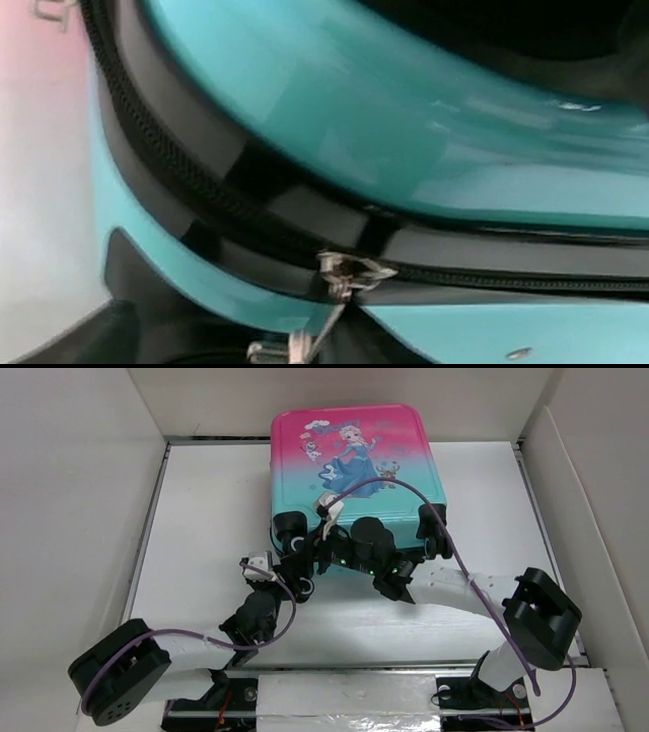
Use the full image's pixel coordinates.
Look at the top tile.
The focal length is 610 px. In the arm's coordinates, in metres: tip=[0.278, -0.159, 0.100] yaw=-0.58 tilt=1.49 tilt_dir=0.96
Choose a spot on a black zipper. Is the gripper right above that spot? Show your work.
Black zipper: at (204, 198)
Where the gripper would land: (231, 311)
Error right in the picture ≈ -0.015 m
Error up in the picture ≈ 0.008 m
Picture right, in the arm's axes = (cos(yaw), sin(yaw)) = (cos(-0.58), sin(-0.58)) = (0.836, -0.548)
Picture up, in the arm's axes = (-sin(yaw), cos(yaw)) = (0.548, 0.836)
Move = error right × picture right + error up × picture up = -0.015 × (0.836, -0.548) + 0.008 × (0.548, 0.836) = (-0.008, 0.015) m
New position = tip + move = (0.278, -0.159) + (-0.008, 0.015) = (0.270, -0.144) m
Distance to move = √((-0.008)² + 0.015²) = 0.017 m
Lined up (within 0.02 m)? 0.017 < 0.02, so yes
